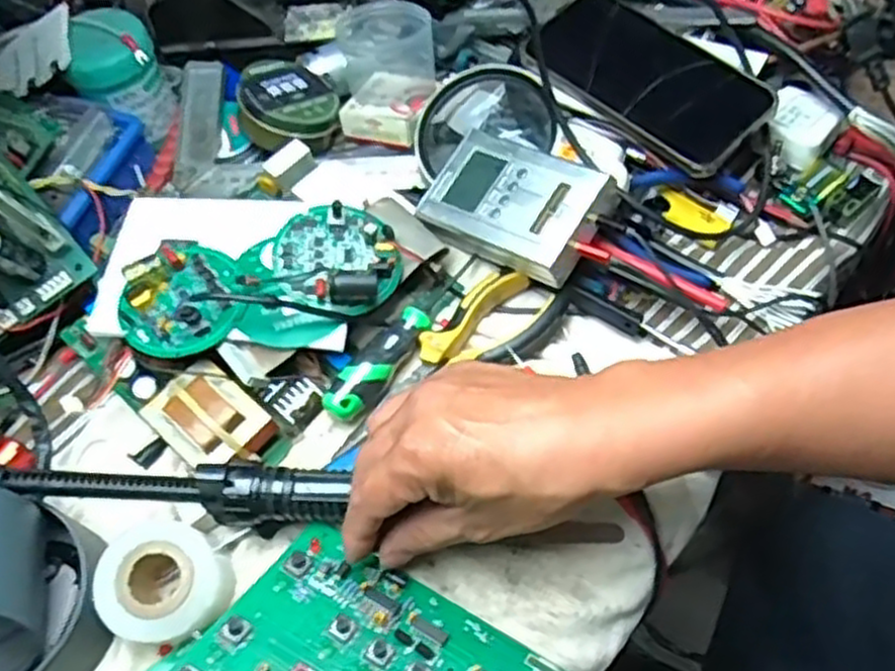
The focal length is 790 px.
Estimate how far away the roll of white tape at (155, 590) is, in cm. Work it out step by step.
Endpoints: (93, 583), (236, 583)
Actual size ≈ 7.3 cm
Size in pixels = 236 - 93 = 143 px
Depth = focal length · actual size / size in pixels = 790 · 7.3 / 143 = 40.3 cm
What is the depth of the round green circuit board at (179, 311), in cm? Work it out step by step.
Endpoints: (117, 307), (244, 307)
Actual size ≈ 7.2 cm
Size in pixels = 244 - 117 = 127 px
Depth = focal length · actual size / size in pixels = 790 · 7.2 / 127 = 44.8 cm
